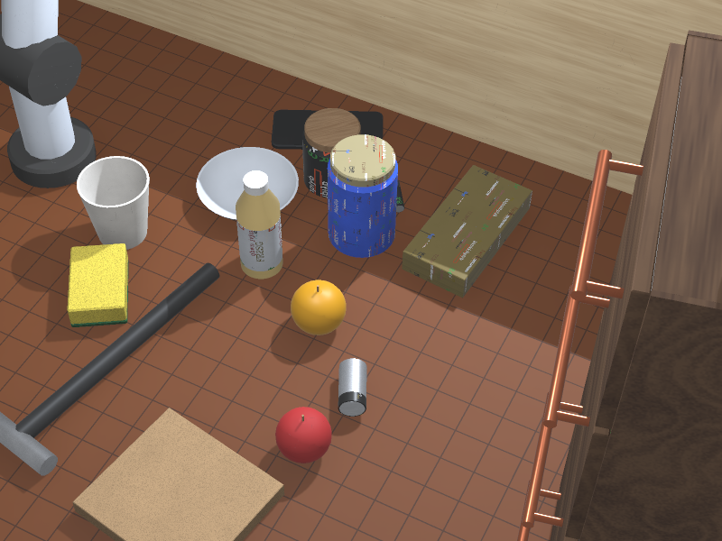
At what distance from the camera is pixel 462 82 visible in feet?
6.171

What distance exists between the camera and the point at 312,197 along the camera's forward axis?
1.729 m

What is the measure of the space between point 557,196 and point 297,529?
61.1cm

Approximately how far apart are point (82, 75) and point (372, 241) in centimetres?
55.6

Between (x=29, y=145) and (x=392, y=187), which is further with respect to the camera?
(x=29, y=145)

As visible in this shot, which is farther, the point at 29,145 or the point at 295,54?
the point at 295,54

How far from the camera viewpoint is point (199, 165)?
176.7 cm

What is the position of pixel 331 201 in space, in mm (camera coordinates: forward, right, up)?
(1606, -37, 87)

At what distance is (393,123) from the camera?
5.993 ft

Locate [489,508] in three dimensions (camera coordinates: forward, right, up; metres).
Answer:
(1.423, 0.143, -0.265)

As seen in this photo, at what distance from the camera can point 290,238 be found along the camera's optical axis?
5.515 ft

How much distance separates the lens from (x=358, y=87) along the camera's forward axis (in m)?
1.990

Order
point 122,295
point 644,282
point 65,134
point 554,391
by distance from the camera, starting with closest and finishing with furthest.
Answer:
point 644,282
point 554,391
point 122,295
point 65,134

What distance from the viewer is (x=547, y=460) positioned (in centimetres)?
146.4

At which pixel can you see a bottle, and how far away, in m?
(259, 227), 1.561 m

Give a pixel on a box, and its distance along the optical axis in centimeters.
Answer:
(179, 489), 140.9 centimeters

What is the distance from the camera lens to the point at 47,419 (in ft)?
4.823

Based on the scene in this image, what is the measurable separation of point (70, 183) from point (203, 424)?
1.442 ft

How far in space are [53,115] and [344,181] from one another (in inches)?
16.09
